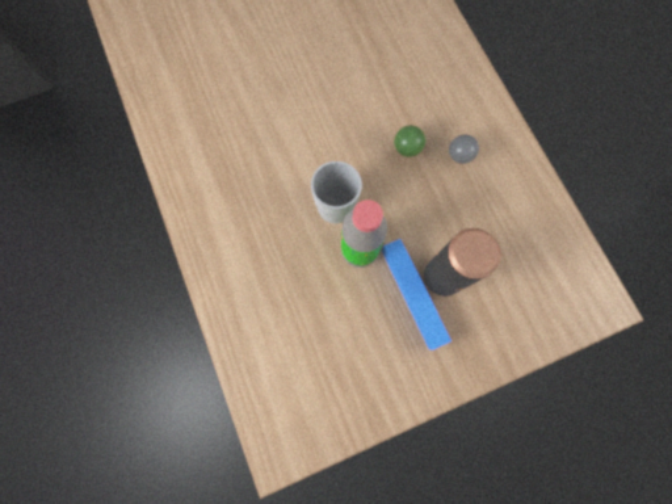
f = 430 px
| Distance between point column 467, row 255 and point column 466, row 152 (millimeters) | 195 |
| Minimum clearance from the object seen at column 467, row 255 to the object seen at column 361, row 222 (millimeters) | 63 |
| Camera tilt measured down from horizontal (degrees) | 76 |
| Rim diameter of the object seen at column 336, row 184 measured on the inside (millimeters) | 56 |
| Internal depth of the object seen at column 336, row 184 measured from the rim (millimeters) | 72 |
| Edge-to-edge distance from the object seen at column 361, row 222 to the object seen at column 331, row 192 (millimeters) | 14 |
